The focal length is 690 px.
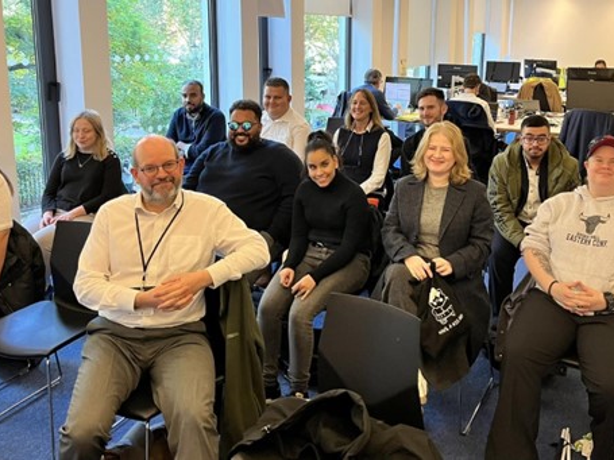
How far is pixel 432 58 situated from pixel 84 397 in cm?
990

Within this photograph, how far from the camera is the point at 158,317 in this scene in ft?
7.57

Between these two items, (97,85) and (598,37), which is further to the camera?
(598,37)

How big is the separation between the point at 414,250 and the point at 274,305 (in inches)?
25.4

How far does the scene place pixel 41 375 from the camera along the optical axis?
128 inches

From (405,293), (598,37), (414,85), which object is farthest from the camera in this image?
(598,37)

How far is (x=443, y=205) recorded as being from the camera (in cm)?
293

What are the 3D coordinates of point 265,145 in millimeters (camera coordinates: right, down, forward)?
(-213, -433, 3519)

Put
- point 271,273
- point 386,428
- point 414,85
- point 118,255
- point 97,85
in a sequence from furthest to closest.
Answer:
point 414,85, point 97,85, point 271,273, point 118,255, point 386,428

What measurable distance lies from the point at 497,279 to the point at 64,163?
247cm

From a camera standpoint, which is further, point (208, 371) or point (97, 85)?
point (97, 85)

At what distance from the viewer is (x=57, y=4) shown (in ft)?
14.4

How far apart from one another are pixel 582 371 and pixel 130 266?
1585mm

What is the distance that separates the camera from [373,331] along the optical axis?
212 cm

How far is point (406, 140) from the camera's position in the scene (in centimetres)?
446

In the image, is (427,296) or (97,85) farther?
(97,85)

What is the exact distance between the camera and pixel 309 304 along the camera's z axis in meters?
2.88

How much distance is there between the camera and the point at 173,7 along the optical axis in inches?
221

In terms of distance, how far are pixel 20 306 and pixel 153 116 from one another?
256 cm

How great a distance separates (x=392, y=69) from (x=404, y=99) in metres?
1.68

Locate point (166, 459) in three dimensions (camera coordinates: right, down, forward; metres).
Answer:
(-0.49, 0.80, 2.41)

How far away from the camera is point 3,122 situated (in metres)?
3.97

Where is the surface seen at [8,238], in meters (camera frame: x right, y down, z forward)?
(-1.39, 0.04, 3.23)
